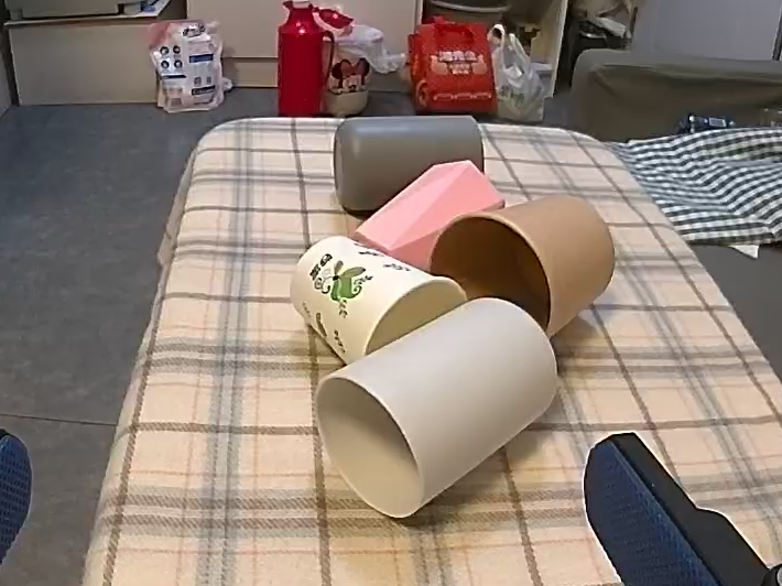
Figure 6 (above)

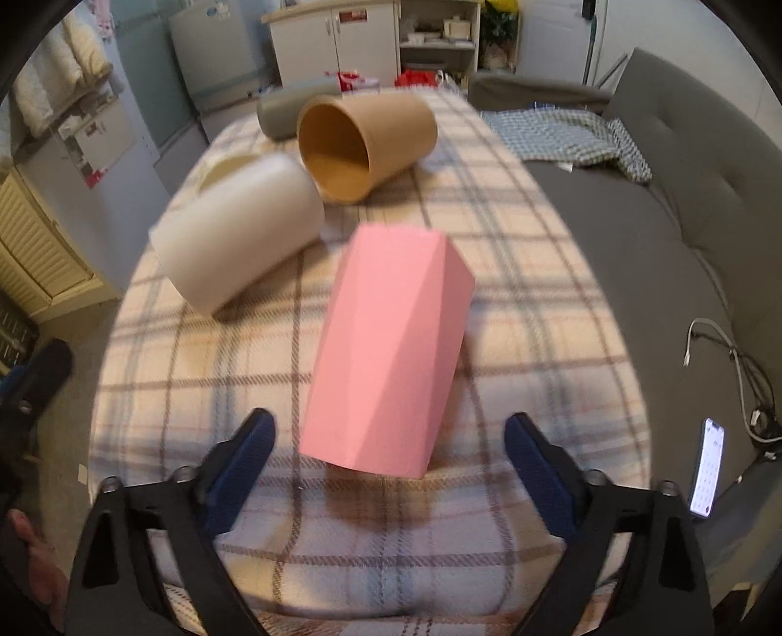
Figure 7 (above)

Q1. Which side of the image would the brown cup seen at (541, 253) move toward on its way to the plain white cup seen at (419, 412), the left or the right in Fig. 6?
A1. left

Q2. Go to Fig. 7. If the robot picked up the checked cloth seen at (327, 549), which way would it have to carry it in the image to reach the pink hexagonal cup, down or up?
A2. up

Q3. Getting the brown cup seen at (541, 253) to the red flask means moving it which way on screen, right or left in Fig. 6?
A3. left

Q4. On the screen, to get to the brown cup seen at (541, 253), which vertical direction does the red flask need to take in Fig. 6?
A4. down

